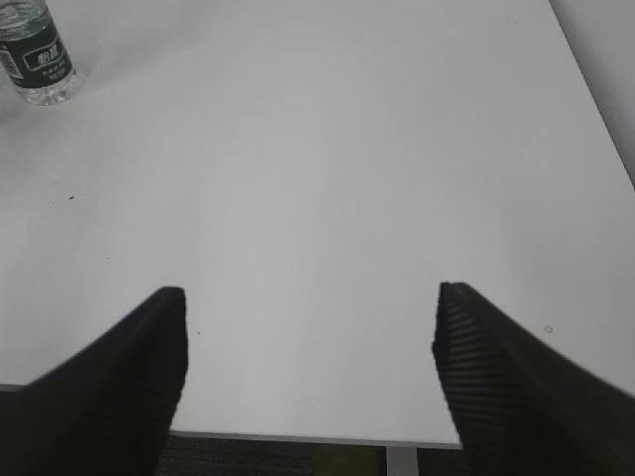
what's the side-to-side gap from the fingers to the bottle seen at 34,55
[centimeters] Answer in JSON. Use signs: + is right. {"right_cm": -24.5}
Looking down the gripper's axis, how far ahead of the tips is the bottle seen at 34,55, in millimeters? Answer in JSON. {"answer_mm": 369}
